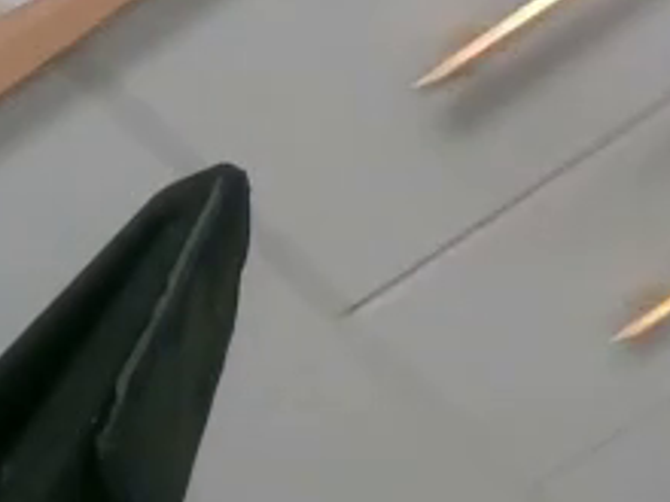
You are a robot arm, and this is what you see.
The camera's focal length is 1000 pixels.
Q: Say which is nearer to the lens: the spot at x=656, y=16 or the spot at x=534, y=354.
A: spot at x=656, y=16
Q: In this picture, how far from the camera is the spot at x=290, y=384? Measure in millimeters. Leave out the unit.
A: 578
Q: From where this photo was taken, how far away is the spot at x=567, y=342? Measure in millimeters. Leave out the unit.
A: 596
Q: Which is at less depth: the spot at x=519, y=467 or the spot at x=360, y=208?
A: spot at x=360, y=208
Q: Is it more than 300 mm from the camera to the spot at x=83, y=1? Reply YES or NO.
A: YES
